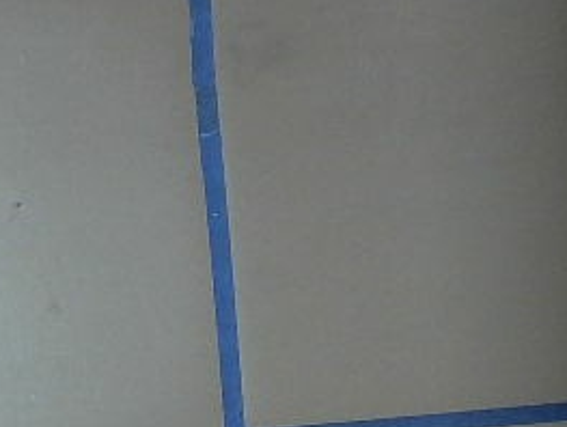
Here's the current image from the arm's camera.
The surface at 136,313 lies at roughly 48.5 centimetres from the camera.
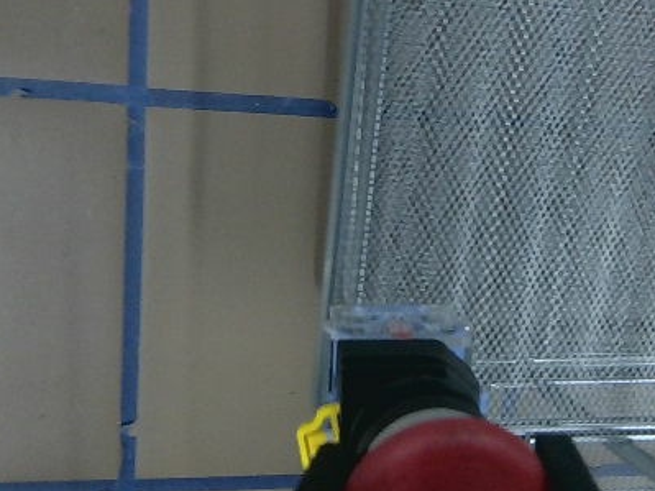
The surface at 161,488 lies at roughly 49.5 centimetres from the camera.
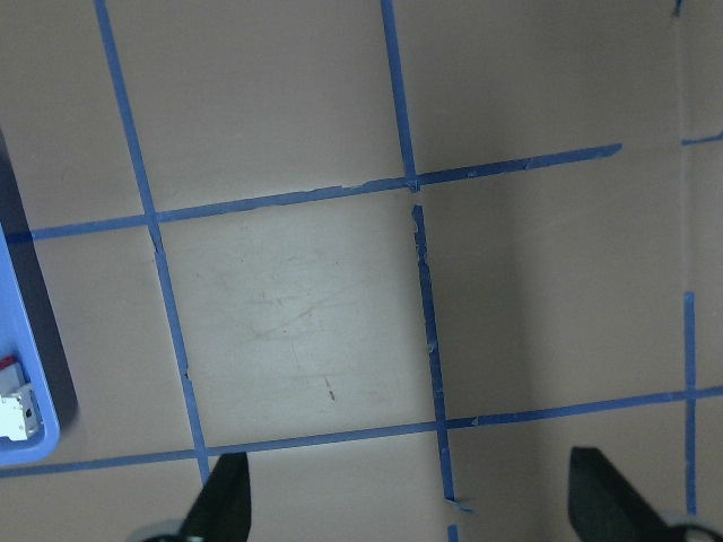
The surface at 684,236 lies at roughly 47.0 centimetres from the camera.
